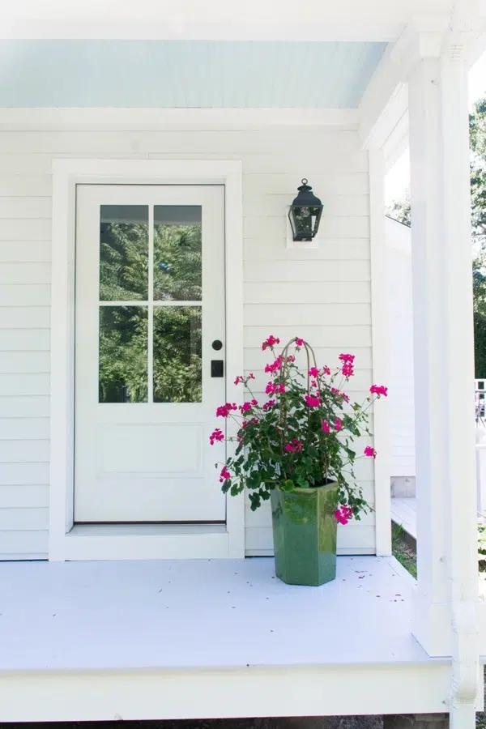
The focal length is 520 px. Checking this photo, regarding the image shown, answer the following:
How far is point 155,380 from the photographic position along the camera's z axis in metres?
2.78

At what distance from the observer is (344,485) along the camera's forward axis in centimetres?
241

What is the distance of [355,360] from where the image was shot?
8.94ft

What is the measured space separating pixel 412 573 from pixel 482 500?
3.76 feet

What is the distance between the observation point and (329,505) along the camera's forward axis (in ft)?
7.57

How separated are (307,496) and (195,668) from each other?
850 millimetres

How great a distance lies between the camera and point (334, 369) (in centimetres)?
273

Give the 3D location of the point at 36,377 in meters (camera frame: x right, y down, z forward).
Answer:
(-1.05, 0.06, 2.67)

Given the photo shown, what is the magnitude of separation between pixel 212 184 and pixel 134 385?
115 cm

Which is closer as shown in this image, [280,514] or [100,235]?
[280,514]

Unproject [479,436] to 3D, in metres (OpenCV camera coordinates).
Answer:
(1.81, 0.55, 4.01)

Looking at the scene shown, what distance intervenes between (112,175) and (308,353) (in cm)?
137

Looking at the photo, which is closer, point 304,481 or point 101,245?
point 304,481

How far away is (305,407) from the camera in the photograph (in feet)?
7.95

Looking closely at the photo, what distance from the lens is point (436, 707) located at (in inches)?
65.5

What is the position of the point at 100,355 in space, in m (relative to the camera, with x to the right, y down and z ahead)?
(-0.75, -0.05, 2.78)

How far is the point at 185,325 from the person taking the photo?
9.16ft

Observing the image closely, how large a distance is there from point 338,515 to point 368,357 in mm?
848

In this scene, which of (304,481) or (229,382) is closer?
(304,481)

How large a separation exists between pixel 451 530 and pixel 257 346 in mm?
1329

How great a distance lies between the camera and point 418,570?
181cm
